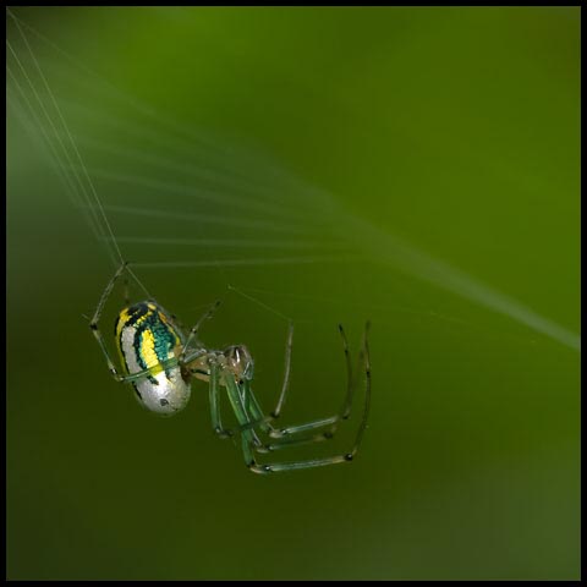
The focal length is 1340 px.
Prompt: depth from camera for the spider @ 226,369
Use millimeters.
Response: 70 millimeters or so.

